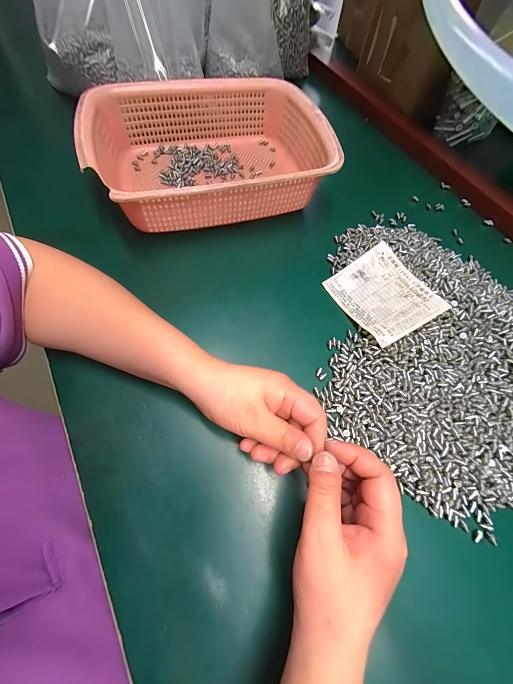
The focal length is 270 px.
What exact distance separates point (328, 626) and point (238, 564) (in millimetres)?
84

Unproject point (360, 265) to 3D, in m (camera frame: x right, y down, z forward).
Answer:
(0.127, -0.094, 0.325)

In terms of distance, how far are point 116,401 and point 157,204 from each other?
8.34 inches

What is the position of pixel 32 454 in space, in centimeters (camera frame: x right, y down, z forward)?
(-17.3, 8.7, 20.5)

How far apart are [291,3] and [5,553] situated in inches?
29.80

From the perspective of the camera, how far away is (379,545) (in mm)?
159

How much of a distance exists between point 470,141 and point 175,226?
540 millimetres

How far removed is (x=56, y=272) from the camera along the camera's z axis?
23.3 centimetres

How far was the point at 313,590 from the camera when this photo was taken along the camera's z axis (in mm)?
154

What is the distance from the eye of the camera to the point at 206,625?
0.192m

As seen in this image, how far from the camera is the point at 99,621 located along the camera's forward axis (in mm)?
183

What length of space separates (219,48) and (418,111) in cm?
35.5

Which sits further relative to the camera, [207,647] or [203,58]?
[203,58]

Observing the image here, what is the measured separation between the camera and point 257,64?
0.416m

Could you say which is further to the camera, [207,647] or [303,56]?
[303,56]

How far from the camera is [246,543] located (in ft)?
0.707

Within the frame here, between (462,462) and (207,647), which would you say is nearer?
(207,647)

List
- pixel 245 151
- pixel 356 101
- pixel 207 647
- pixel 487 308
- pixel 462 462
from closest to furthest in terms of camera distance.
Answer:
pixel 207 647
pixel 462 462
pixel 487 308
pixel 245 151
pixel 356 101

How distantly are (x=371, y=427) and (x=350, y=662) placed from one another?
15.5 centimetres

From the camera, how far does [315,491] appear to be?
0.566 ft

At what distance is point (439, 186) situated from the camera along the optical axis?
1.416ft

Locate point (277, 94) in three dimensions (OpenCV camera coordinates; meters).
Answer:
(0.032, -0.364, 0.390)

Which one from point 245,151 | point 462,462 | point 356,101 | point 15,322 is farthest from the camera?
point 356,101
